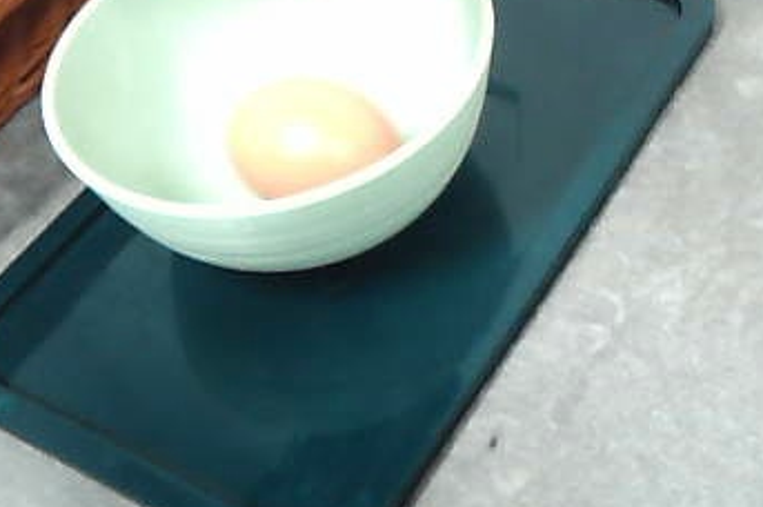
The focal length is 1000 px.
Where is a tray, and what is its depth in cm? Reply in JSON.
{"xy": [274, 410], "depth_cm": 29.7}
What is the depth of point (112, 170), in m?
0.295
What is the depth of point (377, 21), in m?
0.336
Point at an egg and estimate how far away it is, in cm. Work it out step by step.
Position in the image: (299, 132)
Endpoints: (230, 156), (377, 107)
Size in the image = sqrt((377 - 230)^2 + (156 - 107)^2) = 155 px
Actual size: about 5.1 cm
Depth = focal length * actual size / size in the image = 1000 * 5.1 / 155 = 32.9 cm
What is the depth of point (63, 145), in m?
0.277
